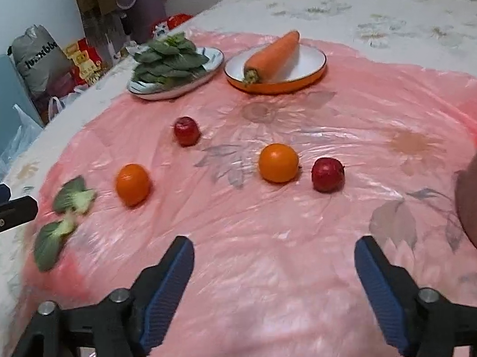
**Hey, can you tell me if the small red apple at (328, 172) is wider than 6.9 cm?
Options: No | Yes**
No

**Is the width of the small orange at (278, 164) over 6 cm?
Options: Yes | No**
No

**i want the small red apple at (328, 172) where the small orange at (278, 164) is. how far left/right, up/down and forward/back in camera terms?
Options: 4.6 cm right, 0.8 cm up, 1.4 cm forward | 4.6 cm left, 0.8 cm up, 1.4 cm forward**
4.6 cm left, 0.8 cm up, 1.4 cm forward

